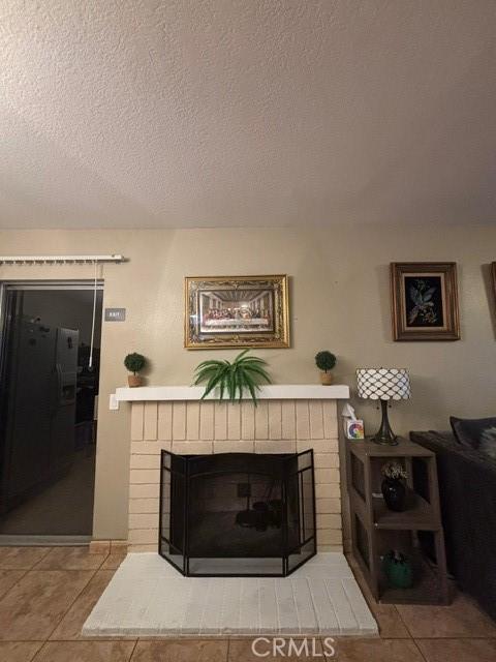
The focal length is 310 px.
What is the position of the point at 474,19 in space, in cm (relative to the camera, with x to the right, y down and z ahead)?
(74, -102, 101)

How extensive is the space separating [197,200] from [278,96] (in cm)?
92

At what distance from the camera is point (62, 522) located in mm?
2369

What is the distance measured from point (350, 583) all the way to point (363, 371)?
4.12 ft

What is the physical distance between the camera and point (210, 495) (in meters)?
2.06

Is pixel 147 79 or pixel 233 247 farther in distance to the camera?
pixel 233 247

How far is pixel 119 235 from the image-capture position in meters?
2.49

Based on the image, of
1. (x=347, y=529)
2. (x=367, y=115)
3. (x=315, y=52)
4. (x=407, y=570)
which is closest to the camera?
(x=315, y=52)

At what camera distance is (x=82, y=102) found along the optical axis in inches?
51.6

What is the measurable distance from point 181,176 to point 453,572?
2.83 metres

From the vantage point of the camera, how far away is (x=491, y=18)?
1.01 meters

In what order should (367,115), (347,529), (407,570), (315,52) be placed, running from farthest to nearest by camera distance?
(347,529) → (407,570) → (367,115) → (315,52)

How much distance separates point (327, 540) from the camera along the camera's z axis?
2.15 meters

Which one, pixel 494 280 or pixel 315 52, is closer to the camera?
pixel 315 52

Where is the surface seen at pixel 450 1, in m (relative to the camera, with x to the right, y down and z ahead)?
(0.63, -1.03, 0.97)

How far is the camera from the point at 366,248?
2447 millimetres

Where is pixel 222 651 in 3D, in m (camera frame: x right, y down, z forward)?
(-0.12, 1.48, 1.42)

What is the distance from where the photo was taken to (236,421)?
2256mm

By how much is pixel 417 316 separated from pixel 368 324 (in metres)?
0.38

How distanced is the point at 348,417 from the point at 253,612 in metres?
1.25

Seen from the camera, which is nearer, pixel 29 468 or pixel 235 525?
pixel 235 525

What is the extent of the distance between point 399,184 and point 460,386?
5.02 feet

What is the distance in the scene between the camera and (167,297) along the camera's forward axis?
7.98ft
